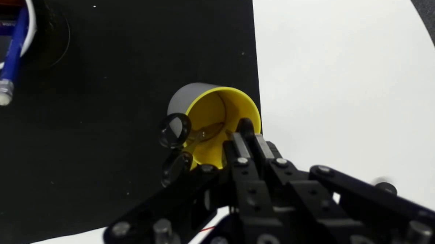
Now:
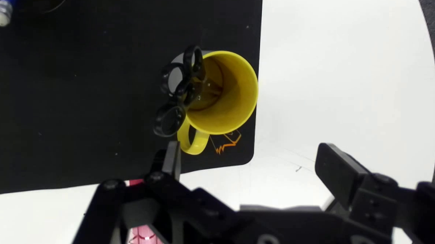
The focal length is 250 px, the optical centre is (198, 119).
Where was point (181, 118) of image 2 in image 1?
[188, 163]
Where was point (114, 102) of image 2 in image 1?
[121, 143]
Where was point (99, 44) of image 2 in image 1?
[101, 90]
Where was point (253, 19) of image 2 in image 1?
[248, 46]
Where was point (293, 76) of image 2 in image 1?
[295, 95]
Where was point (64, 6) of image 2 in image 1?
[64, 59]
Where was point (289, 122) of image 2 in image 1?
[298, 140]
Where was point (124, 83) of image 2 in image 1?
[129, 123]
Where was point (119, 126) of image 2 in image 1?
[128, 165]
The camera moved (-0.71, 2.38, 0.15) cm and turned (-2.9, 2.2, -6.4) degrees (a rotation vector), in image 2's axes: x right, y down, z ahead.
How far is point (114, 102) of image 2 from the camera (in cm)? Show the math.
In image 1: (121, 143)
Lens distortion: small
Corrected for the turn = (121, 143) rotated by (2.9, -2.2, 6.4) degrees = (109, 121)
Shift in y = 121 − 102 = 19 px
Pixels from centre = 121 − 119 = 2 px
Depth = (focal length × move down − pixels from centre × move ahead) / shift = (250 × 2.38 − 2 × 0.15) / 19 = (595 − 0.3) / 19 = 594.7 / 19 = 31.3 cm
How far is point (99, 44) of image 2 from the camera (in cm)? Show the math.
In image 1: (101, 90)
Lens distortion: small
Corrected for the turn = (101, 90) rotated by (2.9, -2.2, 6.4) degrees = (94, 65)
Shift in y = 65 − 44 = 21 px
Pixels from centre = 65 − 119 = -54 px
Depth = (focal length × move down − pixels from centre × move ahead) / shift = (250 × 2.38 − (-54) × 0.15) / 21 = (595 − (-8.1)) / 21 = 603.1 / 21 = 28.7 cm
